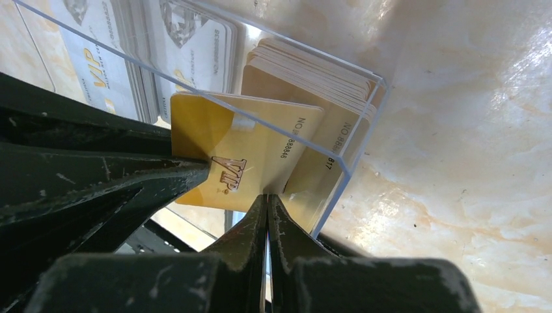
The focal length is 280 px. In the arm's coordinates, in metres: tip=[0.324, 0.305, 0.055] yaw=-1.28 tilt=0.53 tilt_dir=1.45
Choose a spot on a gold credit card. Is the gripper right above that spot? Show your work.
Gold credit card: at (252, 154)
Spot straight below the gripper: (298, 158)
Offset right in the image ≈ -0.001 m
Offset up in the image ≈ 0.036 m
Image right, in the arm's axes = (cos(yaw), sin(yaw)) = (cos(-1.28), sin(-1.28)) = (0.287, -0.958)
Image up, in the arm's axes = (-sin(yaw), cos(yaw)) = (0.958, 0.287)
Move = offset right × image right + offset up × image up = -0.001 × (0.287, -0.958) + 0.036 × (0.958, 0.287) = (0.034, 0.011) m
New position = tip + move = (0.324, 0.305) + (0.034, 0.011) = (0.358, 0.316) m
Length of the move = √(0.034² + 0.011²) = 0.036 m
Lined up (within 0.02 m)? 0.036 ≥ 0.02, so no
